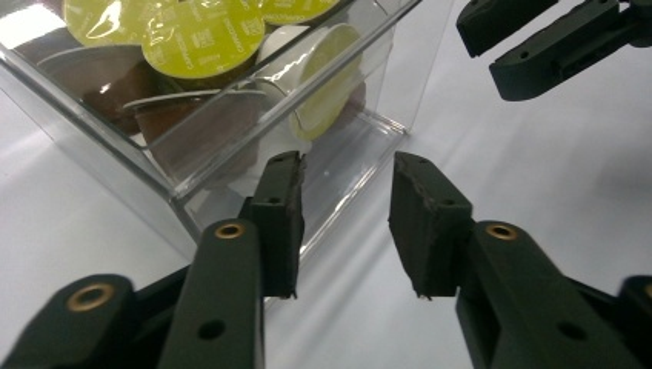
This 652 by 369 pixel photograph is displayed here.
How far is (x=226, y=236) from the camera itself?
2.92 inches

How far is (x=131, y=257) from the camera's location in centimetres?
18.0

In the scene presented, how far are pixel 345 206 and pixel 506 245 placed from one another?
134 mm

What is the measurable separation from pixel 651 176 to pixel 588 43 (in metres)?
0.154

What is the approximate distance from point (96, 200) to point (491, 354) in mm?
220

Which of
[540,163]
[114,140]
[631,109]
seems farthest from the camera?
[631,109]

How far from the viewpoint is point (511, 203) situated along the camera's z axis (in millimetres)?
203

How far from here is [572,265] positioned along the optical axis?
18.1 centimetres

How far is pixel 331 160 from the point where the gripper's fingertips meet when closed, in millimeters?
111

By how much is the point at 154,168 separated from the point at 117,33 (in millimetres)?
103

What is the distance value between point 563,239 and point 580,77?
0.163m

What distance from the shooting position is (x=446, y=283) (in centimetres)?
8.1

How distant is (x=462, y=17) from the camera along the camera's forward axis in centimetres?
15.1

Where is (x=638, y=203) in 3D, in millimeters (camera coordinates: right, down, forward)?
(193, 12, 204)

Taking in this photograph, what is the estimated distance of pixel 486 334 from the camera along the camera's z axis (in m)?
0.066

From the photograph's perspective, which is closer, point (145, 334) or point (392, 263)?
point (145, 334)

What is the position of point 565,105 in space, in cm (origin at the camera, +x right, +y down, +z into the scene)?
(18.3, -6.1, 25.4)

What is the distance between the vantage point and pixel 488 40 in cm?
15.8

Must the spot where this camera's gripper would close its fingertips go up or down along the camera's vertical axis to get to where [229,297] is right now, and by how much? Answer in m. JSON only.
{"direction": "down", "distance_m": 0.024}

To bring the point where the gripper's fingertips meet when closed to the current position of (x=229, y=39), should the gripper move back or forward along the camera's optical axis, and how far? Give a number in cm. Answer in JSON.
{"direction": "forward", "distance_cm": 3.6}

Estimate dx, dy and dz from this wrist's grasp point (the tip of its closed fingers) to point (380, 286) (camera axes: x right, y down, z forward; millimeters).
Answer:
(24, 58, 66)

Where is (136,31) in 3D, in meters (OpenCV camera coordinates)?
(-0.085, -0.068, 0.147)

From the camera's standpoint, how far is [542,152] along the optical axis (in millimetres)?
227

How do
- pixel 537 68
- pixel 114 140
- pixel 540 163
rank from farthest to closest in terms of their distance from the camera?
pixel 540 163
pixel 537 68
pixel 114 140

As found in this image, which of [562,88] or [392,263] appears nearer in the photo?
[392,263]

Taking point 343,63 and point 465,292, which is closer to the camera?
point 465,292

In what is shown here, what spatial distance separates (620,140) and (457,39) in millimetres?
151
